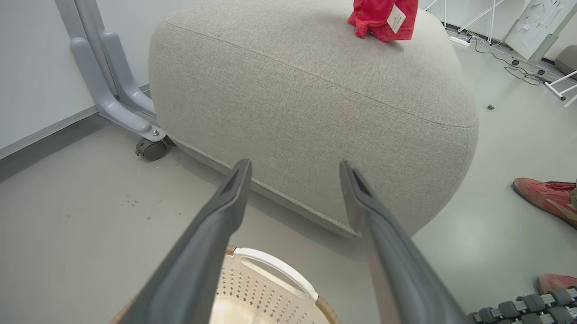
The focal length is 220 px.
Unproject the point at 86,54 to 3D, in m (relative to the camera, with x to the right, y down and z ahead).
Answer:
(-0.442, -0.219, 0.457)

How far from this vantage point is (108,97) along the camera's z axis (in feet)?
1.74

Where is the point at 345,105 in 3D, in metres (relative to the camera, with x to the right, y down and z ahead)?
(0.069, -0.062, 0.275)

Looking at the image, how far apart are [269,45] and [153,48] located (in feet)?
0.69

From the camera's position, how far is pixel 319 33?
1.063 ft

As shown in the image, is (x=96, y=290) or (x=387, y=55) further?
(x=96, y=290)

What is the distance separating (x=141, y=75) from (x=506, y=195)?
1165 mm

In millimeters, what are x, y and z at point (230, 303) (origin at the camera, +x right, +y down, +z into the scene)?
(-96, 241, 353)

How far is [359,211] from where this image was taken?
0.263ft

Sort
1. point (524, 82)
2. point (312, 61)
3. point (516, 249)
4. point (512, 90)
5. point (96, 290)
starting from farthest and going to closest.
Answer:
point (524, 82) → point (512, 90) → point (516, 249) → point (96, 290) → point (312, 61)

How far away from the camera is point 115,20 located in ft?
1.61

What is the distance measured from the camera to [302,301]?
0.27 meters

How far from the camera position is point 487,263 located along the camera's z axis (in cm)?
49.8

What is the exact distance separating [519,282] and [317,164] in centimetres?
58.8

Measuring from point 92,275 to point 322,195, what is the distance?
0.41 meters

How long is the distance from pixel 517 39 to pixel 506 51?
0.436 feet

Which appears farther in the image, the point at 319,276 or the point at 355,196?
the point at 319,276

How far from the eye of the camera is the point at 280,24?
1.086 ft

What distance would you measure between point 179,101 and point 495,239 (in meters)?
0.80

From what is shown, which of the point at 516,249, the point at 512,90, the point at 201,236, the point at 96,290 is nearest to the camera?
the point at 201,236

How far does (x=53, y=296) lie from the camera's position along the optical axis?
31.6 cm

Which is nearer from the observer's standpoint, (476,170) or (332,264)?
(332,264)

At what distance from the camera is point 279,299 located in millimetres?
306
